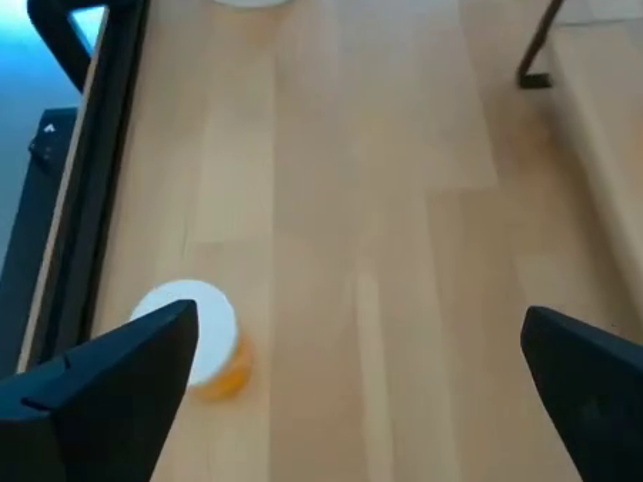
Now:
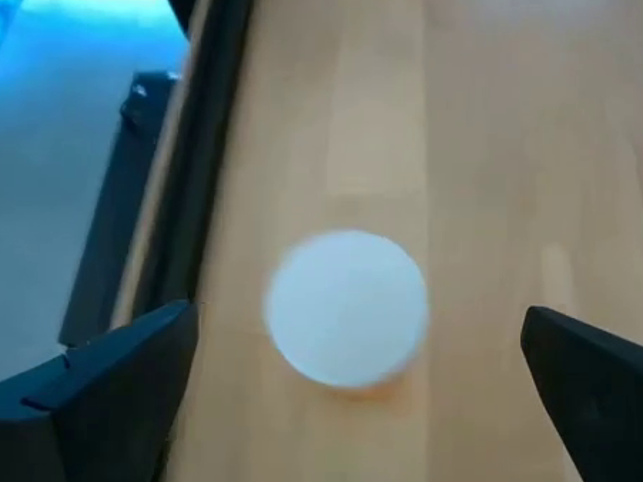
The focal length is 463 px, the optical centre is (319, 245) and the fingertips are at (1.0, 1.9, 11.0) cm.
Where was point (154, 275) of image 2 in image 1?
[48, 322]
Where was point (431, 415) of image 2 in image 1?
[270, 410]
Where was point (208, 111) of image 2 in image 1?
[95, 172]
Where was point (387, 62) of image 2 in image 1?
[245, 125]
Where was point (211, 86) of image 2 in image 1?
[97, 149]
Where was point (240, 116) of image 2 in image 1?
[125, 173]
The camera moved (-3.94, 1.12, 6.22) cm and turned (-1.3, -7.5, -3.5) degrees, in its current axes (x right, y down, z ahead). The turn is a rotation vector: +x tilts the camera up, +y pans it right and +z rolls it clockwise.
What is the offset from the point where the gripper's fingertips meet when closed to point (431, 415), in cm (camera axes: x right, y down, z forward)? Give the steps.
Match in image 1: (270, 410)
Lens distortion: small
Without the rotation = (270, 410) rotated by (1.3, 7.5, 3.5) degrees = (321, 396)
Parallax in x = 321 − 431 = -110 px
Pixels from centre = 321 − 319 = 2 px
Depth = (focal length × move right − pixels from centre × move ahead) / parallax = (463 × (-3.94) − 2 × 6.22) / (-110) = (-1824.22 − 12.44) / (-110) = -1836.66 / (-110) = 16.7 cm
Right of the camera = (x − centre x) × depth / focal length = (431 − 319) × 16.7 / 463 = 4.0 cm
Down from the camera = (y − centre y) × depth / focal length = (415 − 245) × 16.7 / 463 = 6.1 cm
From the fingertips = (right, down, depth) − fingertips = (4.0, 6.1, 16.7) − (1.0, 1.9, 11.0) = (3.0, 4.2, 5.7) cm
Would closing now pinch that exact spot? no
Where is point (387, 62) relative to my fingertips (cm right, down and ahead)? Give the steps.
Match in image 1: (245, 125)
Lens distortion: small
Without the rotation = (245, 125) rotated by (1.3, 7.5, 3.5) degrees = (314, 113)
Parallax in x = 314 − 387 = -73 px
Pixels from centre = 314 − 319 = -5 px
Depth = (focal length × move right − pixels from centre × move ahead) / parallax = (463 × (-3.94) − (-5) × 6.22) / (-73) = (-1824.22 − (-31.1)) / (-73) = -1793.12 / (-73) = 24.6 cm
Right of the camera = (x − centre x) × depth / focal length = (387 − 319) × 24.6 / 463 = 3.6 cm
Down from the camera = (y − centre y) × depth / focal length = (62 − 245) × 24.6 / 463 = -9.7 cm
From the fingertips = (right, down, depth) − fingertips = (3.6, -9.7, 24.6) − (1.0, 1.9, 11.0) = (2.6, -11.6, 13.6) cm
Would closing now pinch that exact spot? no
